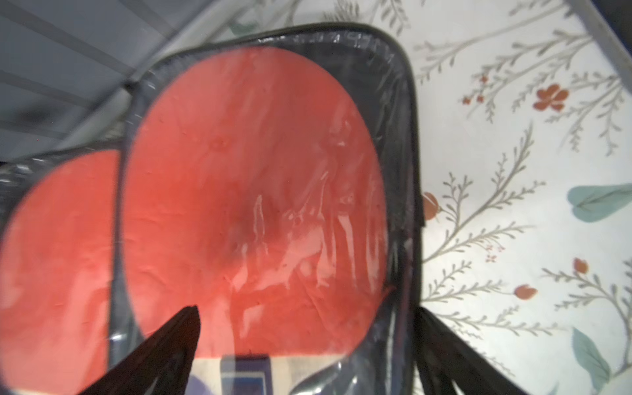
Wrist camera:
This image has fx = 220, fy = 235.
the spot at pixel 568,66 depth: 0.11 m
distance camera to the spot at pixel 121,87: 0.21 m
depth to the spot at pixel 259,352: 0.11 m
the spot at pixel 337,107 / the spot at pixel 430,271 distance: 0.10 m
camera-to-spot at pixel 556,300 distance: 0.12 m
